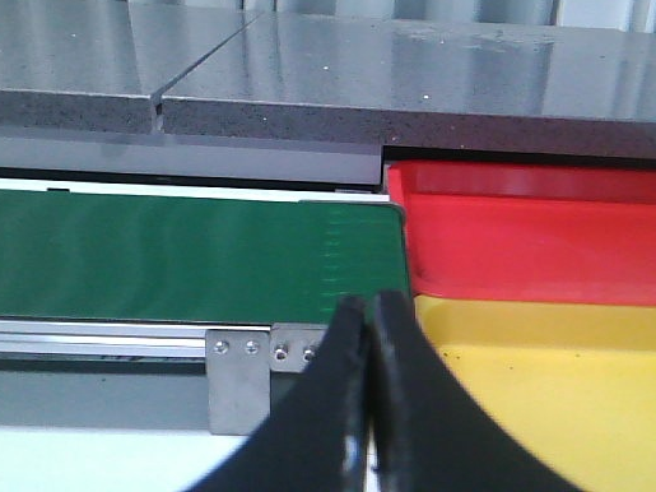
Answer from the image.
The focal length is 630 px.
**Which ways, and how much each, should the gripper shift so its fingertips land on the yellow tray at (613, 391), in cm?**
14.7 right / 19.2 down / 21.9 forward

